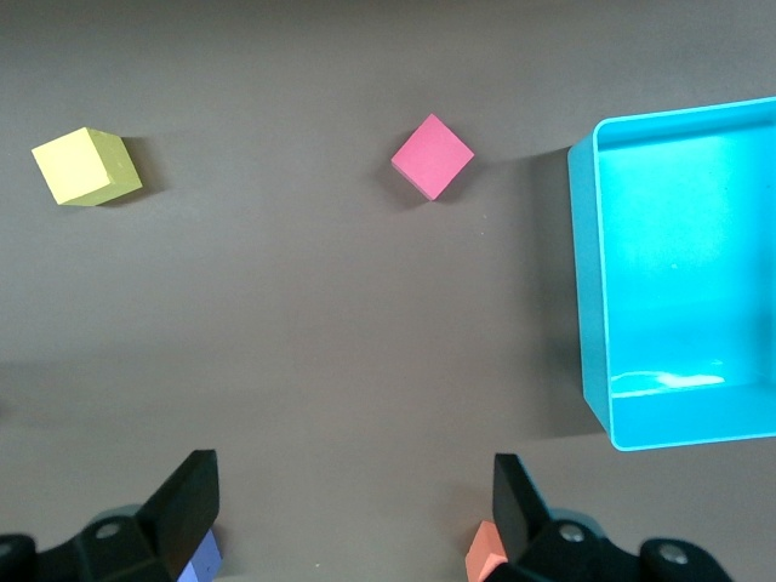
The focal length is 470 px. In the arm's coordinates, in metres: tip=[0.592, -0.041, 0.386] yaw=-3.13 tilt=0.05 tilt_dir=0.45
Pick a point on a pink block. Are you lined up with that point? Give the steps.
Pink block: pixel (432, 157)
Going straight down, the gripper lands at: (393, 298)
Offset right in the image ≈ 0.043 m
Offset up in the image ≈ 0.152 m
Image right, in the arm's axes = (cos(yaw), sin(yaw)) = (cos(-3.13), sin(-3.13)) = (-1.000, -0.012)
Image up, in the arm's axes = (-sin(yaw), cos(yaw)) = (0.012, -1.000)
Move = offset right × image right + offset up × image up = 0.043 × (-1.000, -0.012) + 0.152 × (0.012, -1.000) = (-0.041, -0.153) m
Target = tip + move = (0.592, -0.041) + (-0.041, -0.153) = (0.551, -0.194) m
Length of the move = √((-0.041)² + (-0.153)²) = 0.158 m
Lined up (within 0.02 m)? 0.158 ≥ 0.02, so no
